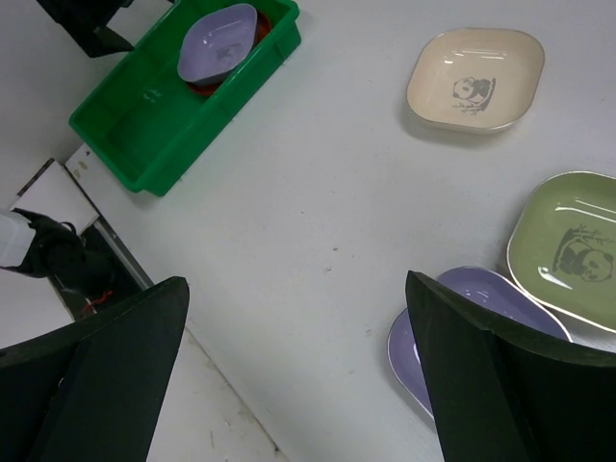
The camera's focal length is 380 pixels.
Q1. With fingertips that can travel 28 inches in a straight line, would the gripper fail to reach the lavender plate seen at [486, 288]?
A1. No

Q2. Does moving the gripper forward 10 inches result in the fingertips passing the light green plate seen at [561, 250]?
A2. Yes

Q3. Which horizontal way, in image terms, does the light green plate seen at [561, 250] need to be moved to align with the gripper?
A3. Left

